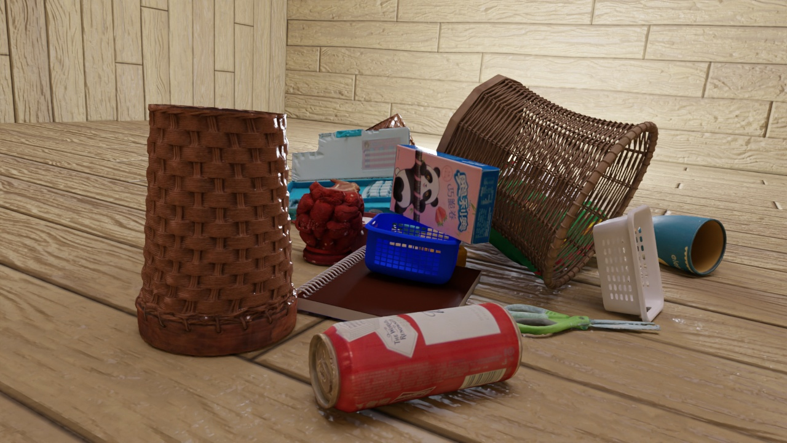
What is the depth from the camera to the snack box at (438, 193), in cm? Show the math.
Edges: (393, 181), (494, 206)
True size across the line of sight ≈ 12.4 cm
Apparent size = √((494 - 393)² + (206 - 181)²) = 104 px
Focal length ≈ 560 px
Distance = focal length × true size / apparent size = 560 × 12.4 / 104 = 66.8 cm
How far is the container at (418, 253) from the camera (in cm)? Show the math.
Edges: (366, 239), (457, 257)
True size across the line of sight ≈ 11.3 cm
Apparent size = √((457 - 366)² + (257 - 239)²) = 93 px
Distance = focal length × true size / apparent size = 560 × 11.3 / 93 = 68.0 cm
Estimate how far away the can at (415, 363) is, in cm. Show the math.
Edges: (309, 374), (519, 332)
True size across the line of sight ≈ 17.2 cm
Apparent size = √((519 - 309)² + (374 - 332)²) = 214 px
Distance = focal length × true size / apparent size = 560 × 17.2 / 214 = 45.0 cm
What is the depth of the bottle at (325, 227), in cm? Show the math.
Edges: (331, 179), (331, 265)
True size across the line of sight ≈ 11.8 cm
Apparent size = 265 - 179 = 86 px
Distance = focal length × true size / apparent size = 560 × 11.8 / 86 = 76.8 cm
